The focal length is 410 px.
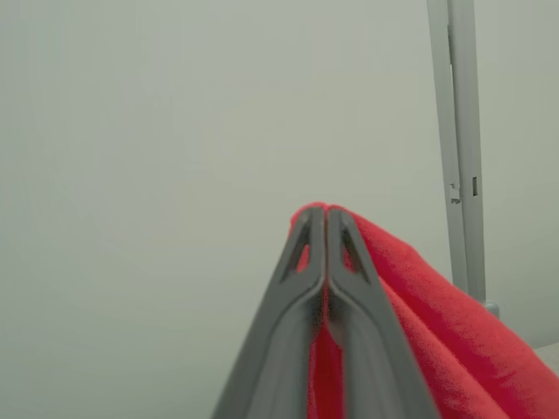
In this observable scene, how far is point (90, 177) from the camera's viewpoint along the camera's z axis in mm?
555

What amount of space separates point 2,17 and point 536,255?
0.845 metres

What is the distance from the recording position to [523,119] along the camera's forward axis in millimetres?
590

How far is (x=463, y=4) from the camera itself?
547 mm

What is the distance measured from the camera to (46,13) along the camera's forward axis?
0.496 metres

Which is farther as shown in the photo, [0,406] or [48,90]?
[0,406]

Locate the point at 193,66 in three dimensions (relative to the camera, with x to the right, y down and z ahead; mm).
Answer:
(-113, -189, 539)

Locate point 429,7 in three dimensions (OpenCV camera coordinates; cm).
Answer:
(21.5, -29.3, 56.3)

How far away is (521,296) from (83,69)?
0.778 m

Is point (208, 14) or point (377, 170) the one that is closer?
point (208, 14)

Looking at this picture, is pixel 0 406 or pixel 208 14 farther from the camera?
pixel 0 406

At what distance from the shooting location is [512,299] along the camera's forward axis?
69.6 centimetres

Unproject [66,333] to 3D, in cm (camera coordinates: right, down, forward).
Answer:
(-30.7, 17.8, 60.5)

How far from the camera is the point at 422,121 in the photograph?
0.610 meters

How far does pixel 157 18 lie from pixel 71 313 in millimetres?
423

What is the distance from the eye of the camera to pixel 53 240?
568 mm

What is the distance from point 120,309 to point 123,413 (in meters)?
0.181

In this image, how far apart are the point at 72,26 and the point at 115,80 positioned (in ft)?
0.255

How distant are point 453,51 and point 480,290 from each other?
0.405 meters

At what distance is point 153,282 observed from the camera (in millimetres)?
607

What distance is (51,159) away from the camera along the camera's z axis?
54.2cm
